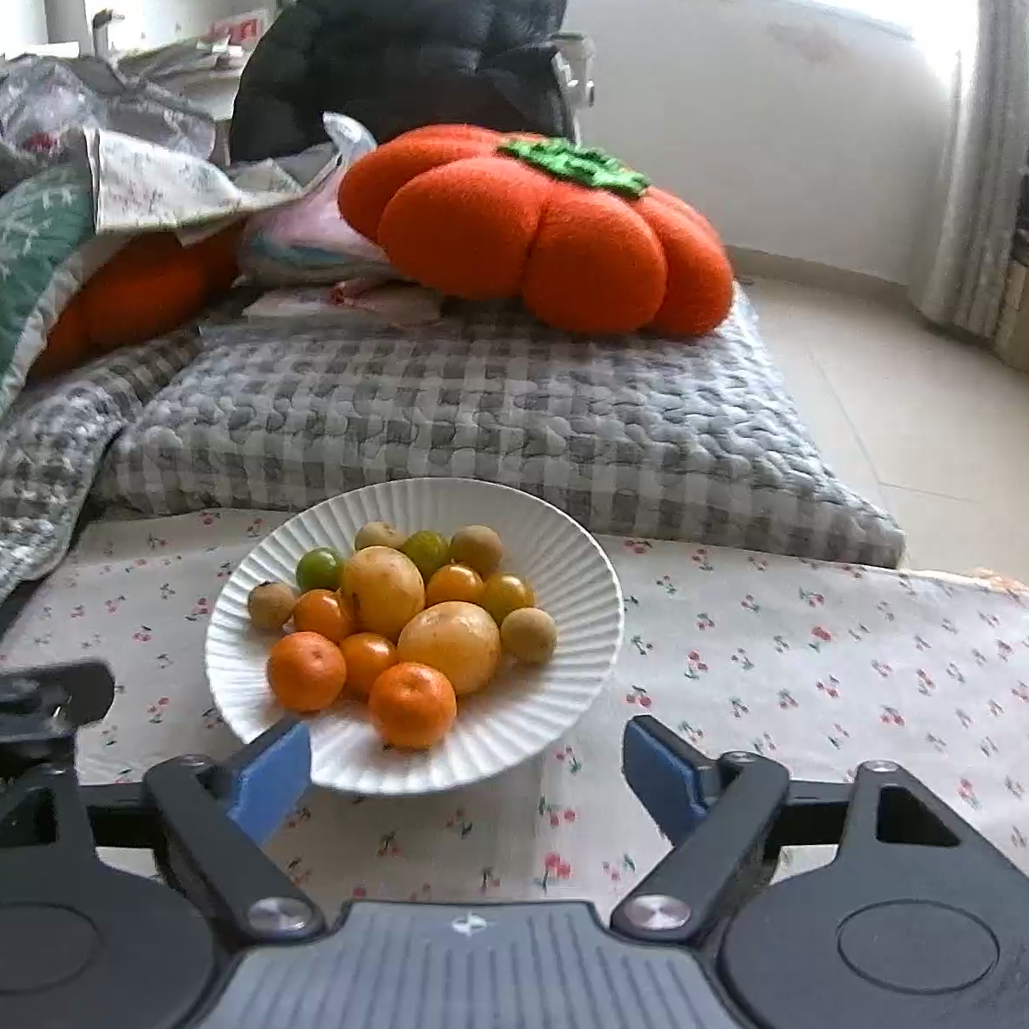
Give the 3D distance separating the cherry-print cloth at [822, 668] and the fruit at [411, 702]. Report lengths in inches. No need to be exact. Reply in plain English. The fruit at [411, 702] lies at a distance from the cherry-print cloth at [822, 668] of about 9 inches.
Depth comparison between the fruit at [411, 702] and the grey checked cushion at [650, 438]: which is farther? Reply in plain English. Of the fruit at [411, 702] and the grey checked cushion at [650, 438], the one sitting further away is the grey checked cushion.
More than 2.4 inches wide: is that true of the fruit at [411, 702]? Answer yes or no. No
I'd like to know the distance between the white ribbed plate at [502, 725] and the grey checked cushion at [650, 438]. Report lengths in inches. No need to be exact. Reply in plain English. Measured in 3D, the distance from the white ribbed plate at [502, 725] to the grey checked cushion at [650, 438] is 9 inches.
